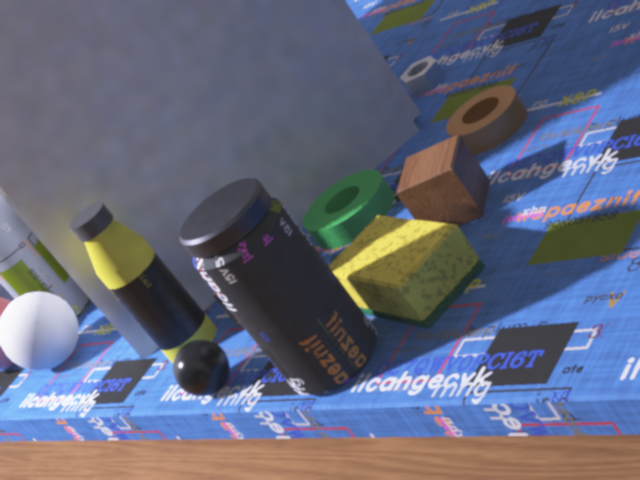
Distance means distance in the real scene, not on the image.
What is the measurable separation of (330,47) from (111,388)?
31.7 centimetres

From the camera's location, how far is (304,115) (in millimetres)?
1049

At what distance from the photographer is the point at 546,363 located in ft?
2.423

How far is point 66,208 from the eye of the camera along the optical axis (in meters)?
1.001

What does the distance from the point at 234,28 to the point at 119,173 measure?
0.140 meters

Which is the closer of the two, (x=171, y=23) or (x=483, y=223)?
(x=483, y=223)

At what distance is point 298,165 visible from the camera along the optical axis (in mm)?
1057

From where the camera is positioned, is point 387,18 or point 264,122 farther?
point 387,18

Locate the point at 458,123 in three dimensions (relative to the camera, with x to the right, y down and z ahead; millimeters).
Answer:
(104, -88, 1006)

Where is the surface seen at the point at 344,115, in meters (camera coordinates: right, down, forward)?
(0.019, -0.099, 1.060)

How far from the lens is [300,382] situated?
0.843 metres

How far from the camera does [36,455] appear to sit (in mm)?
2592

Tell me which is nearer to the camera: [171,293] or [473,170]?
[473,170]

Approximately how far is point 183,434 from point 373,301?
19.4 cm

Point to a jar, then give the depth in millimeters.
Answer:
(278,287), 806 millimeters

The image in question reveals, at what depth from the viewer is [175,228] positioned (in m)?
1.034

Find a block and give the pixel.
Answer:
[444,184]

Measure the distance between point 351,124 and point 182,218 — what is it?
15.5cm

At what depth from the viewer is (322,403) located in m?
0.844
